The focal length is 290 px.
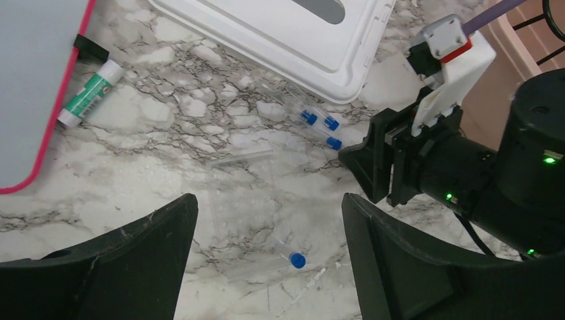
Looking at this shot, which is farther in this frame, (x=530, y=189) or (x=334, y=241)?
(x=334, y=241)

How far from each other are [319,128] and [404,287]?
309 millimetres

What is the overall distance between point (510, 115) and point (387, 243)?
119 millimetres

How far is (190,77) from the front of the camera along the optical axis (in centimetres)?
33.8

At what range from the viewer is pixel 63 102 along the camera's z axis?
0.29 meters

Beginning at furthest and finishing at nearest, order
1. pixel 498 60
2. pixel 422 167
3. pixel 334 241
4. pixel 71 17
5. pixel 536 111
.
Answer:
pixel 334 241
pixel 498 60
pixel 71 17
pixel 422 167
pixel 536 111

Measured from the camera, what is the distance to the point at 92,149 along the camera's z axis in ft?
1.01

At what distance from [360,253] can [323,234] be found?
0.850ft

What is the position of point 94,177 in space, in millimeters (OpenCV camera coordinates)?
(-204, 15, 306)

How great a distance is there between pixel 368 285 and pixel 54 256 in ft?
0.33

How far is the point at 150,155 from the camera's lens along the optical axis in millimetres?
322

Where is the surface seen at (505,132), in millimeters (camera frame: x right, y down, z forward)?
(122, -17, 159)

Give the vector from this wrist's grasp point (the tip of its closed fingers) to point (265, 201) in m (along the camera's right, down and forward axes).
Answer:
(-0.017, 0.028, 0.203)

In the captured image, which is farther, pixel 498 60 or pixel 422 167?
pixel 498 60

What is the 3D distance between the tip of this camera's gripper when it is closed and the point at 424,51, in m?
0.14

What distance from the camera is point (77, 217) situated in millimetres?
300

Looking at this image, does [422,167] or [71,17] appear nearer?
[422,167]

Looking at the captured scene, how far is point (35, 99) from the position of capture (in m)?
0.27

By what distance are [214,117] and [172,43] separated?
0.10 meters

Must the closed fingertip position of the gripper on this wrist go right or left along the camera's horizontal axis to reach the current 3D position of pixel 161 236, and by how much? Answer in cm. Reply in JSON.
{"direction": "left", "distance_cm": 3.6}

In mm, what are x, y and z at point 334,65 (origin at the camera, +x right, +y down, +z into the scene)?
(64, -126, 371)

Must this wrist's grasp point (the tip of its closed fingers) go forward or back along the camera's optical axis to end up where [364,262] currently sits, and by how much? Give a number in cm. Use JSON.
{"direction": "back", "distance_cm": 3.7}

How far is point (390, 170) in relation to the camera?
266 millimetres

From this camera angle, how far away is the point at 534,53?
44.7cm

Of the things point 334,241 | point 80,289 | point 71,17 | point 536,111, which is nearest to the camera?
point 80,289

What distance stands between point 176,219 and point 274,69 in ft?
0.92

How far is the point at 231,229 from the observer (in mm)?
339
